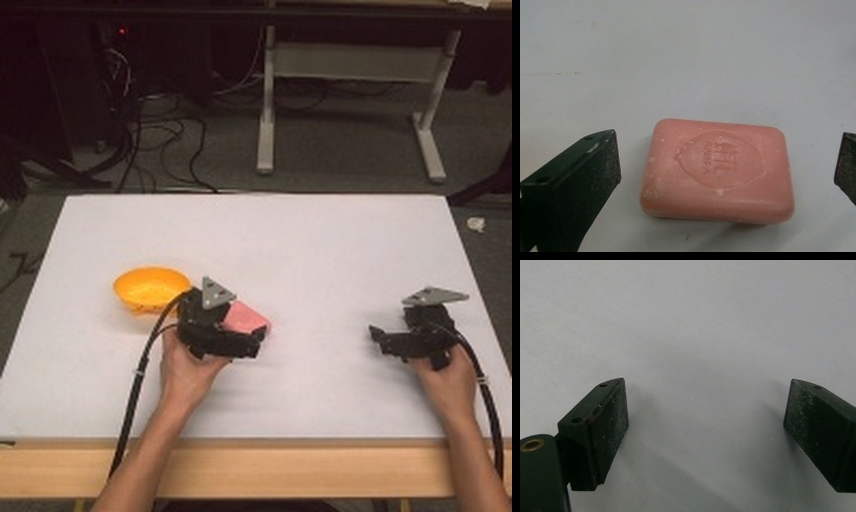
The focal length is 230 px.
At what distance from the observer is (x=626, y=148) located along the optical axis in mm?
153

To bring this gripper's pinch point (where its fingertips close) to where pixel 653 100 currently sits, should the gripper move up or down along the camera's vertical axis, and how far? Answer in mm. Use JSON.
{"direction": "up", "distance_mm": 27}

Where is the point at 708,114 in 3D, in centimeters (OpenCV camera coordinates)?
(1.5, -0.9, 17.0)

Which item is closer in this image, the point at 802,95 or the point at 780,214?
the point at 780,214

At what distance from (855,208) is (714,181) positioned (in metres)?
0.09

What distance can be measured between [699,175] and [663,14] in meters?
0.20

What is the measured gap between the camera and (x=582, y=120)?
16.5 centimetres

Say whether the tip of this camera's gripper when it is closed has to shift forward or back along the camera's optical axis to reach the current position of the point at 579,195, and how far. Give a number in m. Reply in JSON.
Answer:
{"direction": "back", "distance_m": 0.041}

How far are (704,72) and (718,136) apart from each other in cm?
8.7

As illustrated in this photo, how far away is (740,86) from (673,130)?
8.6cm

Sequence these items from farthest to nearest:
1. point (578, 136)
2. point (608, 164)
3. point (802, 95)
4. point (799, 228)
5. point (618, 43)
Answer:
point (618, 43), point (802, 95), point (578, 136), point (799, 228), point (608, 164)

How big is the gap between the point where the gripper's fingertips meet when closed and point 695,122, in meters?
0.02

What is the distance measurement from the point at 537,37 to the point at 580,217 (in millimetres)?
210

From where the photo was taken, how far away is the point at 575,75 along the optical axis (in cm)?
19.0

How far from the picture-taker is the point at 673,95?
17.9 cm

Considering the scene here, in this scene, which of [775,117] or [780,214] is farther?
[775,117]

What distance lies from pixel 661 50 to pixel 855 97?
173mm

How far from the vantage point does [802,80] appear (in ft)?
0.63

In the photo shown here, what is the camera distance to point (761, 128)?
5.09 inches

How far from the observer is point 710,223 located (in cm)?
12.7

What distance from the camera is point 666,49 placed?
0.694 ft

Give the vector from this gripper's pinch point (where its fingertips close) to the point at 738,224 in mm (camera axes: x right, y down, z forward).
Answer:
(11, 48, 13)

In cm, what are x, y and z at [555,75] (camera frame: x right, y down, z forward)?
(-10.6, -4.1, 19.0)

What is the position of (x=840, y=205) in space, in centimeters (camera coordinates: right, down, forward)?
(9.3, 4.8, 13.2)

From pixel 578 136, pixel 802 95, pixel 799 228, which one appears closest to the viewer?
pixel 799 228

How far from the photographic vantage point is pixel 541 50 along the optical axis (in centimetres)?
20.7
